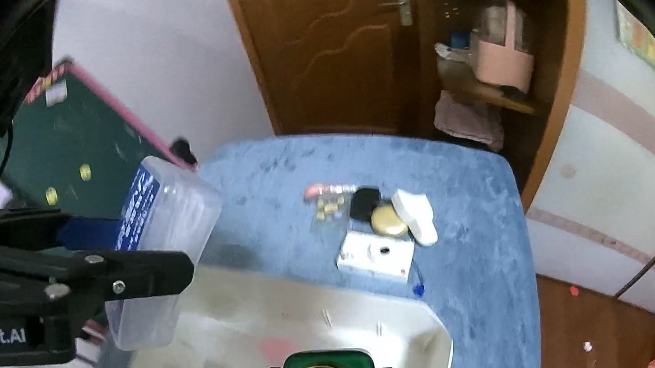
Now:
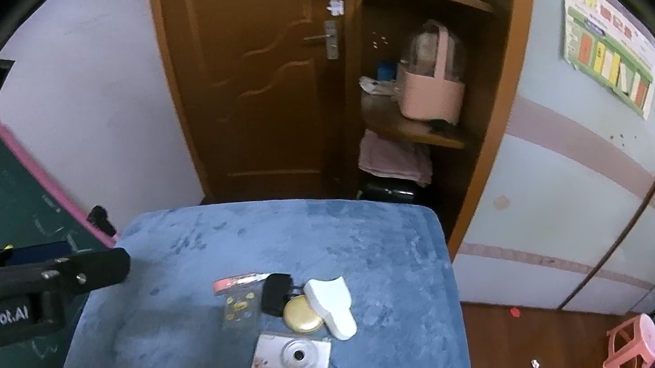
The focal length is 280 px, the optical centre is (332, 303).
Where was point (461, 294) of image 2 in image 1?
hidden
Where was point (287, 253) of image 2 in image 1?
[374, 176]
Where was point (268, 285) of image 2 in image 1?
[357, 196]
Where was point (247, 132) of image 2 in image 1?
[324, 88]
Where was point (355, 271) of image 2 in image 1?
[436, 196]
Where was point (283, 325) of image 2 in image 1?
[369, 229]
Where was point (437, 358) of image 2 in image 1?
[508, 276]
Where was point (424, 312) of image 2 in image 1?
[497, 237]
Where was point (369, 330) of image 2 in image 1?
[448, 242]
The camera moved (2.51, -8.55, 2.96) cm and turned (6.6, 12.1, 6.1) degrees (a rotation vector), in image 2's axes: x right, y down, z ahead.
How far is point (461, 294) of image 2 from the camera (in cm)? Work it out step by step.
Same point in image 1: hidden, so can't triangulate
Estimated depth ≈ 108.2 cm
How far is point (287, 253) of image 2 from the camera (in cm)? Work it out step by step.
Same point in image 1: (374, 176)
Lens distortion: too large to triangulate
Estimated depth ≈ 42.0 cm
